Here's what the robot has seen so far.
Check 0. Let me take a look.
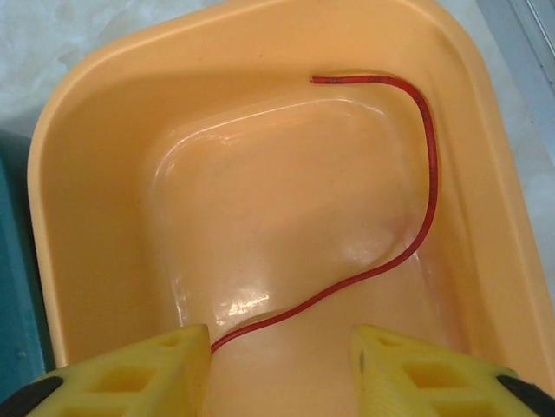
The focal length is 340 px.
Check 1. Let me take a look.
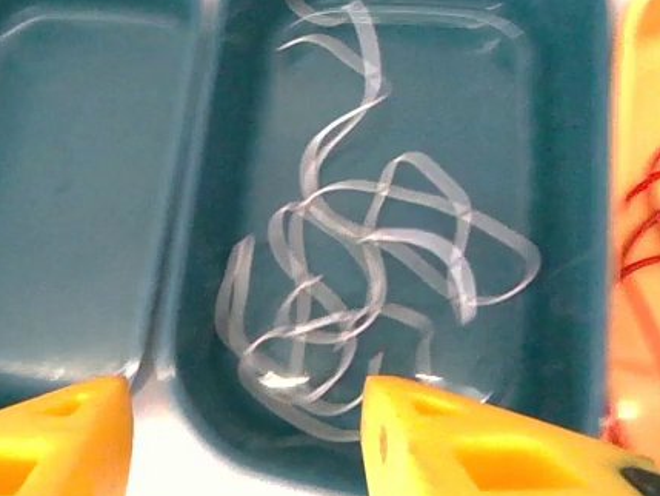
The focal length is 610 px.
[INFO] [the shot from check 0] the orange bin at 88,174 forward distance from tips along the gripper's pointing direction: 7 cm.
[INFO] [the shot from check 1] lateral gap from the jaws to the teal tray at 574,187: Right 13 cm.
